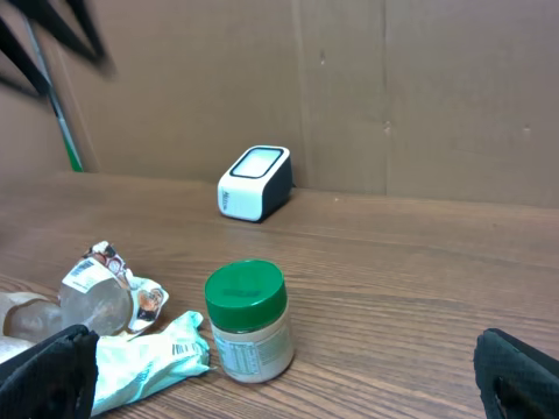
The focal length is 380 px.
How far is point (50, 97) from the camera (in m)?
0.335
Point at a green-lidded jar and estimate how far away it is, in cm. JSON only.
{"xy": [245, 286], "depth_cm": 30.4}
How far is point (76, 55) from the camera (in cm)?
27.0
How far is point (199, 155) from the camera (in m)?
0.803
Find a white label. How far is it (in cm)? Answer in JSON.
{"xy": [90, 272], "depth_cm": 40.9}
